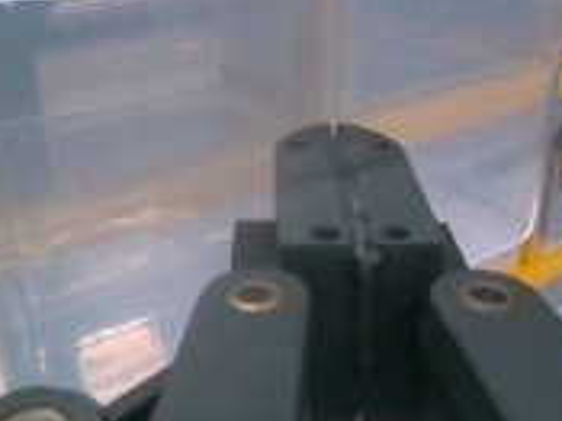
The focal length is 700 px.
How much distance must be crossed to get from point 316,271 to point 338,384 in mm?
15

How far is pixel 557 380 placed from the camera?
63mm

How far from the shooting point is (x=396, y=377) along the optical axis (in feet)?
0.291

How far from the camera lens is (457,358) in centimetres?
6.8

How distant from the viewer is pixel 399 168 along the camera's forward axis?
108 millimetres

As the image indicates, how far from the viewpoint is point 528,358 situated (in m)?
0.066

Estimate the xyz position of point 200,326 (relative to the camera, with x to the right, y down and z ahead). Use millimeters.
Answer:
(-8, 11, 70)

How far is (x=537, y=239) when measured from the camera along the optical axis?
324mm

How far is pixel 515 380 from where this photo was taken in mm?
63

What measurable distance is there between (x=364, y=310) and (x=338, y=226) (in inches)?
0.42

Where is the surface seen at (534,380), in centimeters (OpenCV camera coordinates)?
(2.2, 1.5, 6.3)

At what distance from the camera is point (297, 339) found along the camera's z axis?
0.224 ft

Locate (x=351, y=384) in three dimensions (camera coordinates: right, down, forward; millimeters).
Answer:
(9, 21, 90)

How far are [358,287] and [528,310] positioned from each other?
2.0 cm

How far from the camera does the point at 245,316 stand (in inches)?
2.82
